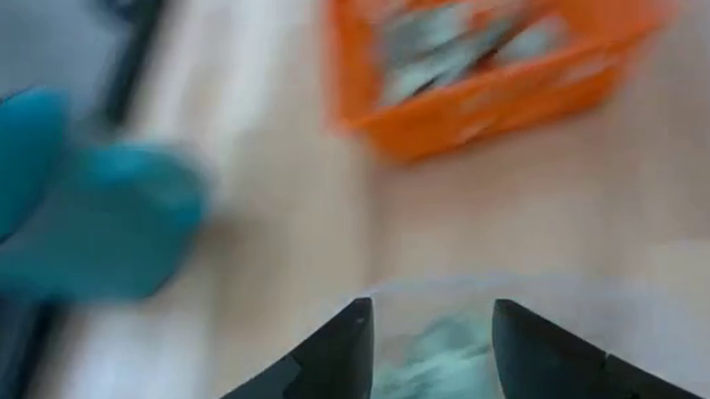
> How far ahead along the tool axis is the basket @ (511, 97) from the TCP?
Around 12 cm forward.
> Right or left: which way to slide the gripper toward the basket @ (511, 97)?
Right, judging by the image.
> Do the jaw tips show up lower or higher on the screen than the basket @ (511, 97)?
In the picture, the jaw tips appear lower than the basket @ (511, 97).
